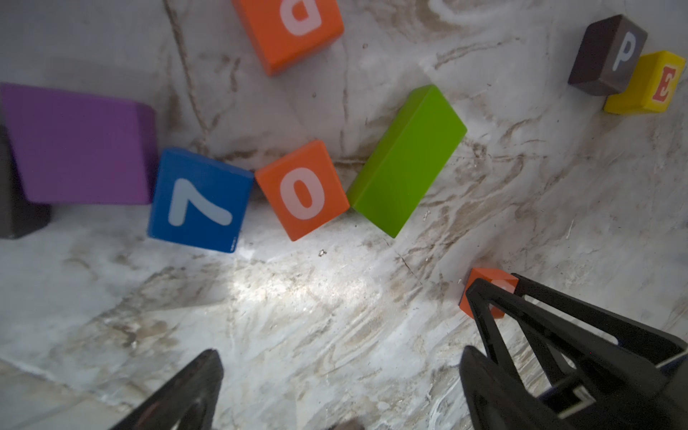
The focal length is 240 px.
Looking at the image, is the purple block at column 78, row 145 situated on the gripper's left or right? From what I can see, left.
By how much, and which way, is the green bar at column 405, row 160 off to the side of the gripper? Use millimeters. Close to 29 millimetres to the right.
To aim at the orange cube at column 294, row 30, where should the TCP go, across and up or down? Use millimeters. Shift it 15 millimetres to the left and 105 millimetres up.
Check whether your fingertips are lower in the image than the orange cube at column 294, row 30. Yes.
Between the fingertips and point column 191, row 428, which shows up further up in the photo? In the photo, the fingertips appear further up.
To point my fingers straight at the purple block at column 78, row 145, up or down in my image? Nudge it up.
